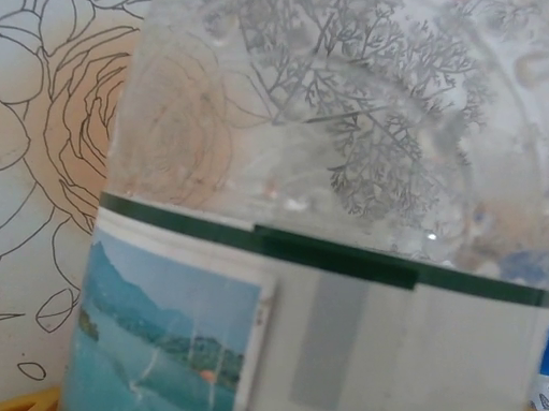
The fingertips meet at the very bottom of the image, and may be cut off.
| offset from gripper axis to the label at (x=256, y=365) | Right 0.001 m, up 0.036 m |
